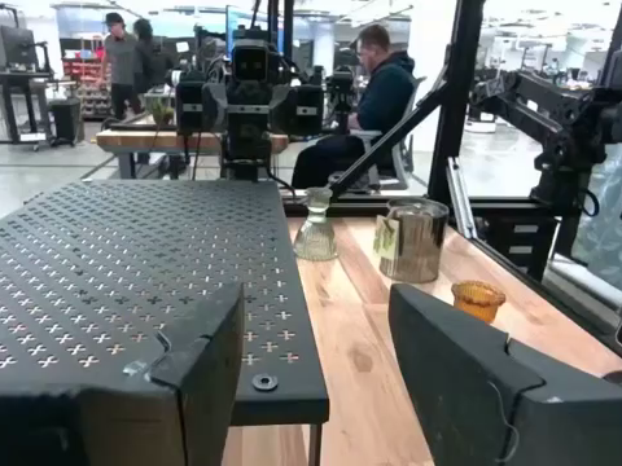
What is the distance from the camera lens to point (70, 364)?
0.495ft

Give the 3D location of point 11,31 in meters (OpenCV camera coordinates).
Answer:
(-2.762, -1.859, 3.647)

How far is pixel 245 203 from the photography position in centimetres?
34.5

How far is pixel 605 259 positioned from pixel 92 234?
88.17 inches

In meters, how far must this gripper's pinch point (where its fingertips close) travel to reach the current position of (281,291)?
0.100

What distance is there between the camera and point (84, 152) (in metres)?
3.906

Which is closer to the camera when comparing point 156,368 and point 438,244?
point 156,368

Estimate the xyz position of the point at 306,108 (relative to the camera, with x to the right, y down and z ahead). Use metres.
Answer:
(-0.007, -0.160, 0.539)

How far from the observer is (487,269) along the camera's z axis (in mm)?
594

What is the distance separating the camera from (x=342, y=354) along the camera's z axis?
0.389 metres

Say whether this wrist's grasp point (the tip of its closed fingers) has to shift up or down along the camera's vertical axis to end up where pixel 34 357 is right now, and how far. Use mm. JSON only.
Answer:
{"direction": "down", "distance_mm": 29}

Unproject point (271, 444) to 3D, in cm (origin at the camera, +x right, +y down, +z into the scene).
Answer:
(-2.8, 14.6, 28.5)

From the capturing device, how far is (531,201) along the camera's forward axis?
822mm

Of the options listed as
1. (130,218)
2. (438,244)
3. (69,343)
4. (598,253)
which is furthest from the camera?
(598,253)

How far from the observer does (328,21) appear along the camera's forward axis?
3.489 meters

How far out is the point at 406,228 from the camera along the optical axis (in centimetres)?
52.2

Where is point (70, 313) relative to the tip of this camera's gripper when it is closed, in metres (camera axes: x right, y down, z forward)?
(-0.110, 0.016, 0.071)

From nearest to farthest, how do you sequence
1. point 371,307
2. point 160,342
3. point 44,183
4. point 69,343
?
point 160,342 → point 69,343 → point 371,307 → point 44,183

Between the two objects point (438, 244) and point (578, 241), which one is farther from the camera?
point (578, 241)

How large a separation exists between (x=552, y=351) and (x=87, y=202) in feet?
1.468

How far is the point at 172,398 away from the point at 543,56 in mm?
4434

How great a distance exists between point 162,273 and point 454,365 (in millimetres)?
174

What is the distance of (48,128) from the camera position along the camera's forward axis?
155.89 inches

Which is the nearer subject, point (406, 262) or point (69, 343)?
point (69, 343)

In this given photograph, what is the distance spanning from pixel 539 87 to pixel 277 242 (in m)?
0.707

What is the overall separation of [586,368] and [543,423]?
0.418 meters

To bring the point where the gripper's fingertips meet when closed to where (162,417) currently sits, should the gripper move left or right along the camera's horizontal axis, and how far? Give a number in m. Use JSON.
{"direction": "left", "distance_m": 0.020}
